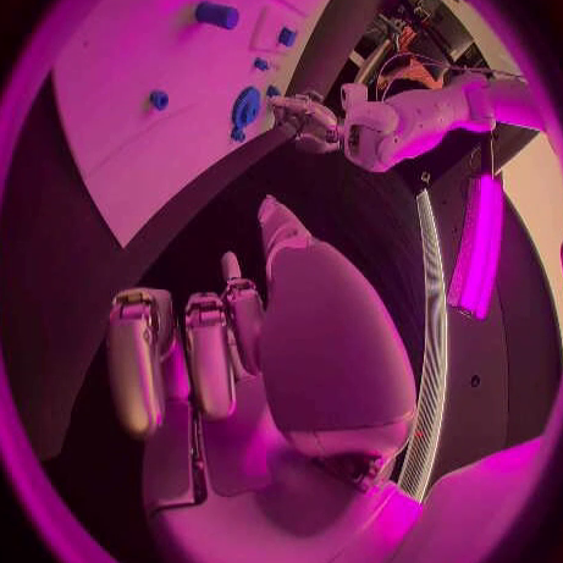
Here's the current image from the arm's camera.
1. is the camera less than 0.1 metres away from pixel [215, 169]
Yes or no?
No
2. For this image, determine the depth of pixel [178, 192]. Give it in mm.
217 millimetres
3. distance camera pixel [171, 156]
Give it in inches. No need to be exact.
6 inches
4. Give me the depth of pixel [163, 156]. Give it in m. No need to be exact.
0.14 metres
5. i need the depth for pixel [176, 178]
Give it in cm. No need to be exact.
19 centimetres
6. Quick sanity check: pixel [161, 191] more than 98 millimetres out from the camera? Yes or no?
Yes
